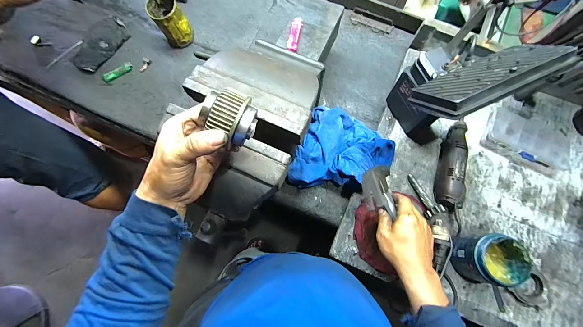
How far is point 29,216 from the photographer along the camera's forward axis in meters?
1.448

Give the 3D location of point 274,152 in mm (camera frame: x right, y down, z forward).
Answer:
(-25, -15, 372)

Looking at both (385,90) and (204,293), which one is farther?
(385,90)

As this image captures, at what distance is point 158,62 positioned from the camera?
0.715 meters

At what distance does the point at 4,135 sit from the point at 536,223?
1320 mm

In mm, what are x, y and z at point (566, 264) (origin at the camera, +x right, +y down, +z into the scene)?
(591, 217, 564)

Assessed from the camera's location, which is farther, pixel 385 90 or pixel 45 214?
pixel 45 214

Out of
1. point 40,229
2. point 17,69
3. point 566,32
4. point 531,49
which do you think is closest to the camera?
point 531,49

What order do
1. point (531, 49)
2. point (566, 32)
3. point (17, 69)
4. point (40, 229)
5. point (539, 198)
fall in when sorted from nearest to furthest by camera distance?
point (531, 49) < point (566, 32) < point (539, 198) < point (17, 69) < point (40, 229)

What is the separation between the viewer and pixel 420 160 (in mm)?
623

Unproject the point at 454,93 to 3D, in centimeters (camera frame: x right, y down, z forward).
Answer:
(23.2, -10.0, 37.4)

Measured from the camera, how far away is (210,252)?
137.0 centimetres

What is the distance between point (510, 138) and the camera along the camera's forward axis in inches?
24.16

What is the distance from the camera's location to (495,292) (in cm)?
54.9

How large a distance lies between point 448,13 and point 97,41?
4.903ft

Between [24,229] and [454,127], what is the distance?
2.055 meters

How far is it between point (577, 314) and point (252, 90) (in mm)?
778

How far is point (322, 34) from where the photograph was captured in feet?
1.870

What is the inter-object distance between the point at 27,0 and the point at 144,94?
26.3 cm

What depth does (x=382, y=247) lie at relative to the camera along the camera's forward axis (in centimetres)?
44.6

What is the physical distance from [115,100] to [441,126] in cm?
83.9

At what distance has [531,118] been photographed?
0.640m

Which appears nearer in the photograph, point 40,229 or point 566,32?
point 566,32
